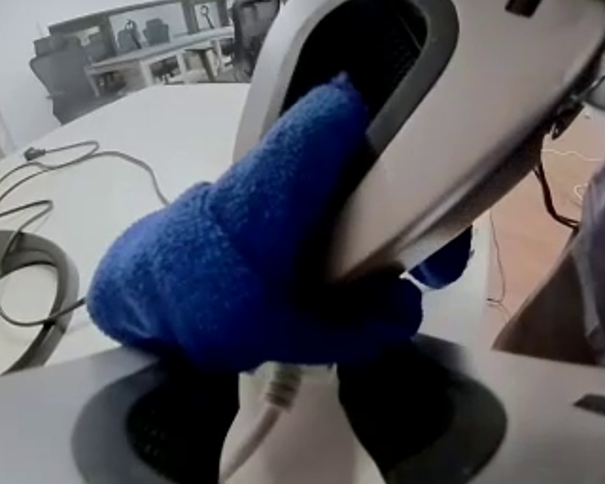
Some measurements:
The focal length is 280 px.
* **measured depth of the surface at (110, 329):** 7 centimetres
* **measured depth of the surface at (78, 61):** 194 centimetres
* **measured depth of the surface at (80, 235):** 22 centimetres
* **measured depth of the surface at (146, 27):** 291 centimetres
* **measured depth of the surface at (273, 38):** 10 centimetres
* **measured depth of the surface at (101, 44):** 257 centimetres
